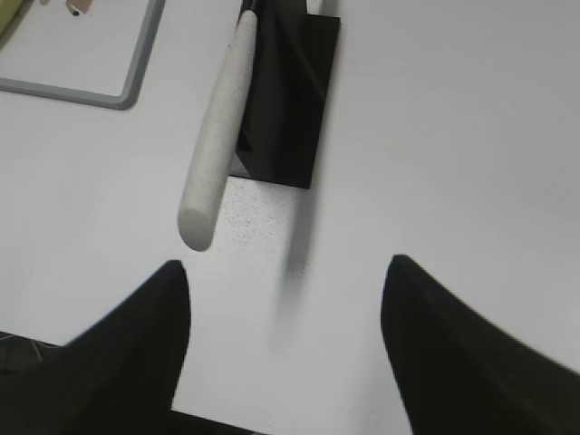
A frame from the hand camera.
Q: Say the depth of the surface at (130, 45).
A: 39.9 centimeters
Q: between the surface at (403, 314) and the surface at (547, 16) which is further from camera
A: the surface at (547, 16)
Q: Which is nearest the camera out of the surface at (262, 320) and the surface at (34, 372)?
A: the surface at (34, 372)
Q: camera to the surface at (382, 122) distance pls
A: 36.9 centimeters
